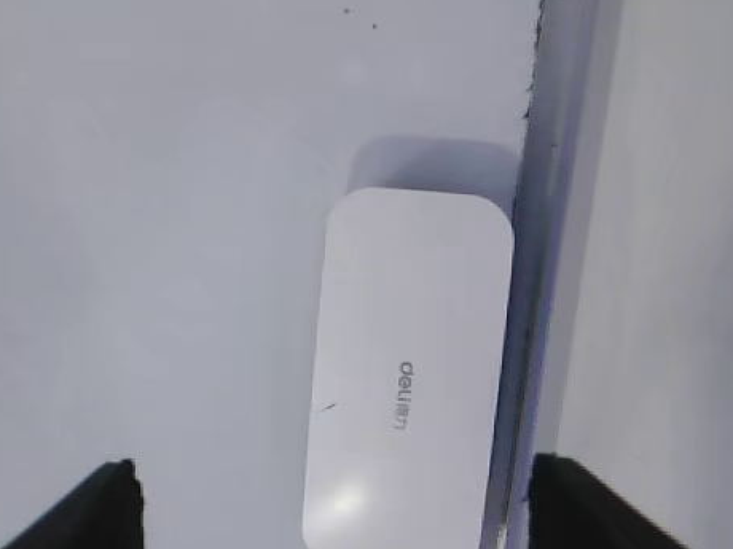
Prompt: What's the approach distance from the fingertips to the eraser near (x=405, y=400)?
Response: Around 12.9 cm

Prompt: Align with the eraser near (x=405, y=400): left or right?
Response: Right

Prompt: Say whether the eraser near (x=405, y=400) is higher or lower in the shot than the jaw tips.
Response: Higher

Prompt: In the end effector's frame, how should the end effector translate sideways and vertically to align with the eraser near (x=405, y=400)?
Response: Right: 2.7 cm; down: 5.1 cm

